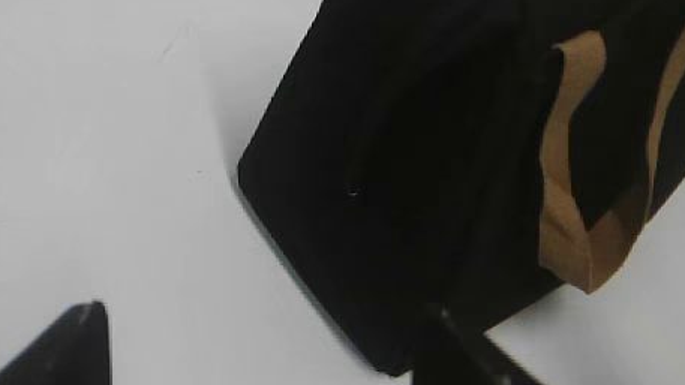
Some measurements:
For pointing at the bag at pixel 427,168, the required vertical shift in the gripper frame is down.
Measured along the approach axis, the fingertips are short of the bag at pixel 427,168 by 188 millimeters.
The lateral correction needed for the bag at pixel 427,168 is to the right.
